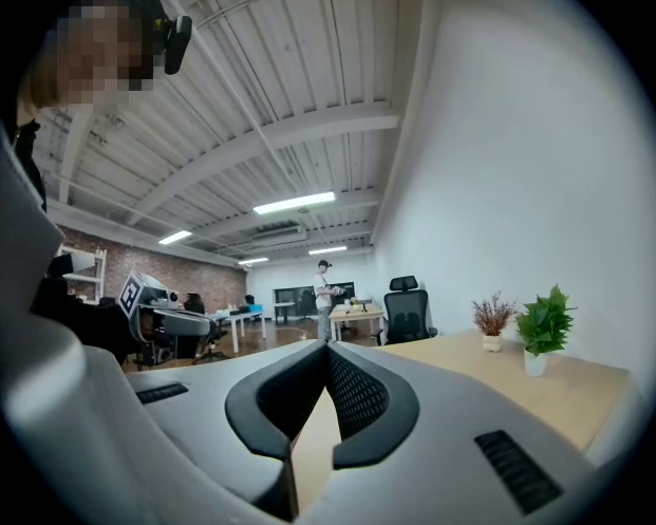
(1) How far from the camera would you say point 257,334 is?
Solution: 507.9cm
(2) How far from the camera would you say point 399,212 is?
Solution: 294.3cm
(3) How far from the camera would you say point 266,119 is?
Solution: 183.0cm
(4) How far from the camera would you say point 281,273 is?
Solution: 676.3cm
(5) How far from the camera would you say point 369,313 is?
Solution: 285.5cm
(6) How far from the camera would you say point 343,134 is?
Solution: 224.6cm
